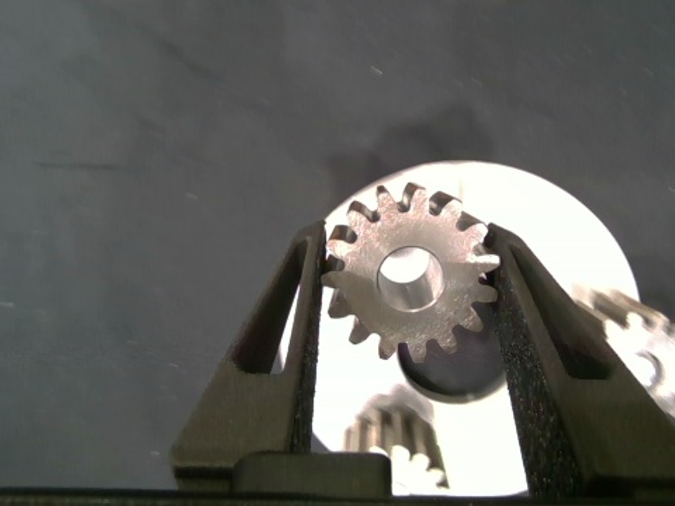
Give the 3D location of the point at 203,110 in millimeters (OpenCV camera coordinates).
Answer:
(-50, -53, 174)

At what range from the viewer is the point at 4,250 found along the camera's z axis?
0.190m

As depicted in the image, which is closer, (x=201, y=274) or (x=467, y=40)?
(x=467, y=40)

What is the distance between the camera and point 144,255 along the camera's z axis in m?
0.185

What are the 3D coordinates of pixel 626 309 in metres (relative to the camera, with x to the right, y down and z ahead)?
(0.099, 0.020, 0.149)

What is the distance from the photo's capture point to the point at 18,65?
0.578ft

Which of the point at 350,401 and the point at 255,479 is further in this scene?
the point at 350,401

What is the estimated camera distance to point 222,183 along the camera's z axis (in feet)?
0.583

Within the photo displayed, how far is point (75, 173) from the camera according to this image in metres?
0.182

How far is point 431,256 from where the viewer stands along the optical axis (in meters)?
0.110

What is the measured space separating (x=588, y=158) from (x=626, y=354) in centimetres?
7.3

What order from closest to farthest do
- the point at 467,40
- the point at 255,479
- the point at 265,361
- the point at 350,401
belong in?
the point at 255,479, the point at 265,361, the point at 467,40, the point at 350,401

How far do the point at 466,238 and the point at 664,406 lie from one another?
0.105 m

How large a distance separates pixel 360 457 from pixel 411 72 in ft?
0.467

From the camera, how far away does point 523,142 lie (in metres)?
0.167

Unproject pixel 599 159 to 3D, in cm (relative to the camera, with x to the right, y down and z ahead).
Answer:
(10.0, -3.6, 16.6)

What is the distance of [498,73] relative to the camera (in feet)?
0.537

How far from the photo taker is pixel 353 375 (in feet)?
0.594

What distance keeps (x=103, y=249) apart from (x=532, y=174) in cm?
17.0

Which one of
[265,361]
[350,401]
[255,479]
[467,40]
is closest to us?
[255,479]

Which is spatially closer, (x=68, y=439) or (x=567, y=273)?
(x=567, y=273)

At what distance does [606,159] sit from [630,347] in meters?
0.071
